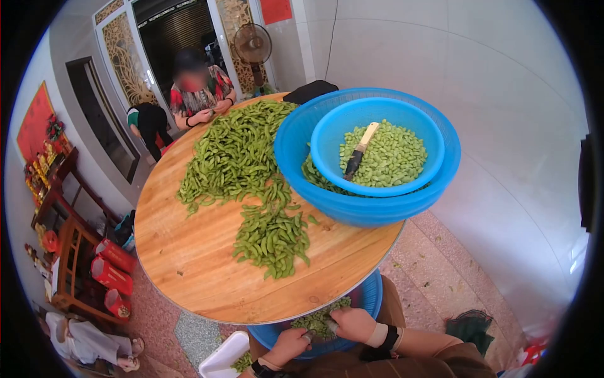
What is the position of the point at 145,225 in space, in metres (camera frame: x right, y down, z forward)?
(-0.596, 0.160, 0.560)

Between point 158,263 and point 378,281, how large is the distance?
2.178ft

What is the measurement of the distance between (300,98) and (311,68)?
1.09 meters

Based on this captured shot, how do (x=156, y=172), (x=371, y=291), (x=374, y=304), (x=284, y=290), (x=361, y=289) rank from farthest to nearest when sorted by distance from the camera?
(x=156, y=172), (x=361, y=289), (x=371, y=291), (x=374, y=304), (x=284, y=290)

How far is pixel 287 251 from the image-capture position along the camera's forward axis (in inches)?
16.70

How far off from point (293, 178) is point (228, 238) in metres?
0.27

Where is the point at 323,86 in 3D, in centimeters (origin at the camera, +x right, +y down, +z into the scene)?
(13.3, -52.9, 95.6)

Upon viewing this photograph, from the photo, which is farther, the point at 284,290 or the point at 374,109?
the point at 374,109

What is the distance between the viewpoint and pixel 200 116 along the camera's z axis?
1.00 meters

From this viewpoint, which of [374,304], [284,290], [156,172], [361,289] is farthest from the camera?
[156,172]

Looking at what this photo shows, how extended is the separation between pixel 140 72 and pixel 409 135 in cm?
317.5

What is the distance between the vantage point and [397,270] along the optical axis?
1.02m

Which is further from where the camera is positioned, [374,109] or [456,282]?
[456,282]

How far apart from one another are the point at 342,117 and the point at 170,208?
2.156 ft

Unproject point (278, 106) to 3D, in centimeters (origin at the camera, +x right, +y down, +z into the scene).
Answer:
(-7.3, -26.6, 63.4)

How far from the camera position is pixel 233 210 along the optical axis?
0.55 metres

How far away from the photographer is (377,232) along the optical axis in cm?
42.9

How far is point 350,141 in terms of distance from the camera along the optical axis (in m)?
0.48

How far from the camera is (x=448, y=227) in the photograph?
3.667ft

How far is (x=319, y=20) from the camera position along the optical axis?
4.754ft

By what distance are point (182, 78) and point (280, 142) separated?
103.8 cm

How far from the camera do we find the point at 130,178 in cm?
184.0

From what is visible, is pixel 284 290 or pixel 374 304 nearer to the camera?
pixel 284 290
